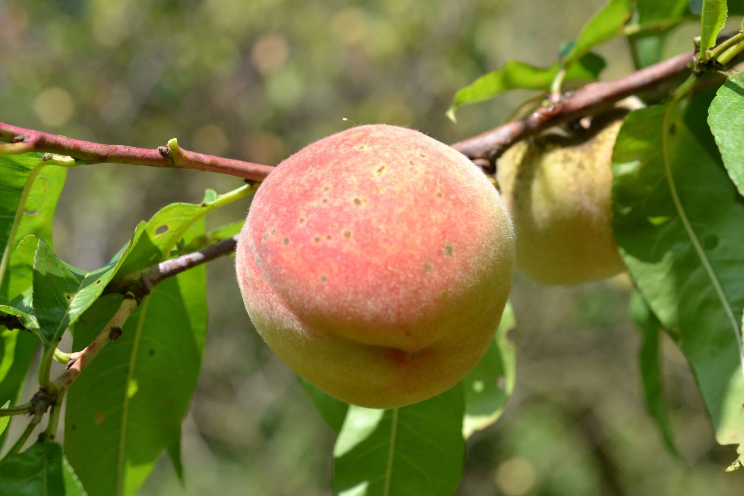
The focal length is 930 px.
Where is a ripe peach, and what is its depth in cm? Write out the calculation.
Location: (377, 265)
Edge pixels: (337, 134), (417, 399)
Apparent span = √((417 − 337)² + (399 − 134)²) = 277 px
Actual span ≈ 6.2 cm
Distance = focal length × actual span / apparent span = 930 × 6.2 / 277 = 20.8 cm
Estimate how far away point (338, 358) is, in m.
0.209
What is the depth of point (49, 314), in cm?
22.0
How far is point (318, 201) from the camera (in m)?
0.206
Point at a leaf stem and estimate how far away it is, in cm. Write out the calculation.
Location: (54, 416)
Edge pixels: (48, 439), (61, 391)
Apparent span = √((61 − 48)² + (439 − 391)²) = 50 px
Actual span ≈ 1.2 cm
Distance = focal length × actual span / apparent span = 930 × 1.2 / 50 = 22.3 cm
